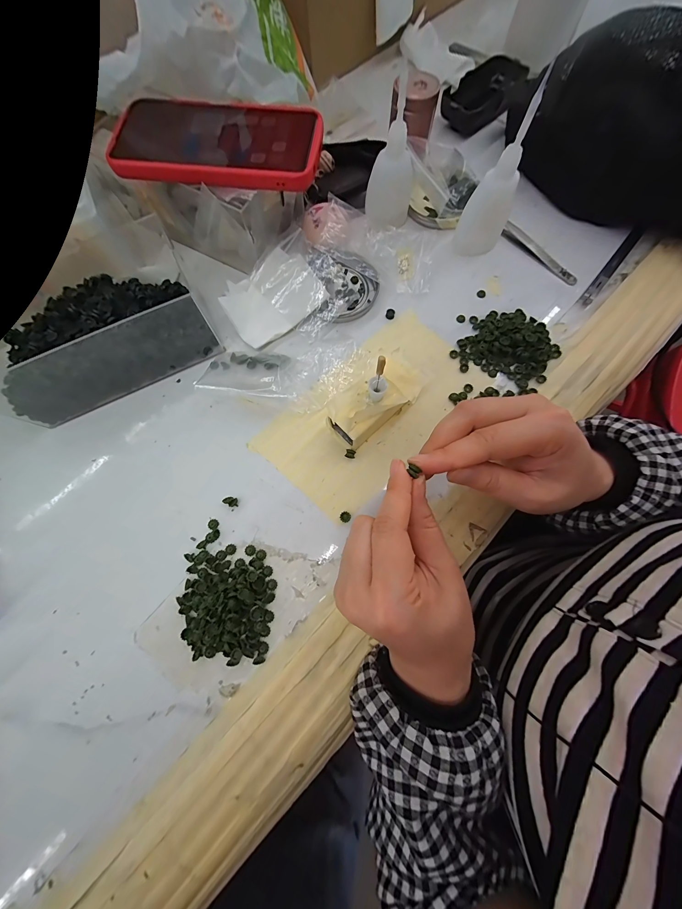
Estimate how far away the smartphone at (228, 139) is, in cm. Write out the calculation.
Edge pixels: (110, 139), (321, 151)
True size across the line of sight ~ 17.3 cm
Apparent size = sqrt((321 - 110)**2 + (151 - 139)**2) = 211 px
Focal length ~ 300 px
Distance from the camera = focal length * true size / apparent size = 300 * 17.3 / 211 = 24.6 cm
